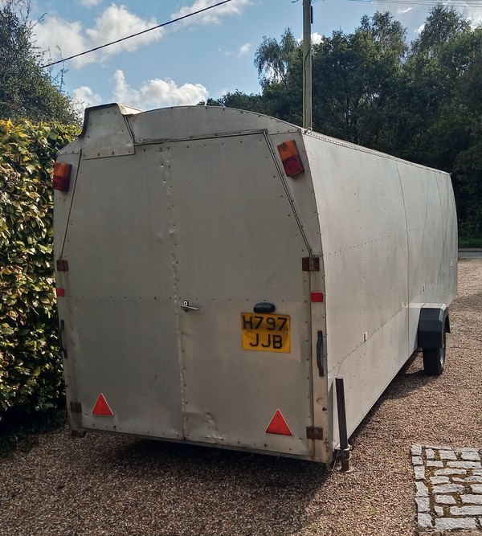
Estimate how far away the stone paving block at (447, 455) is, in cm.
446.5
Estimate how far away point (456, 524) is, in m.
3.439
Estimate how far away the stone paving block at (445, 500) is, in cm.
374.2
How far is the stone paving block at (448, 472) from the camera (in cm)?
415.2
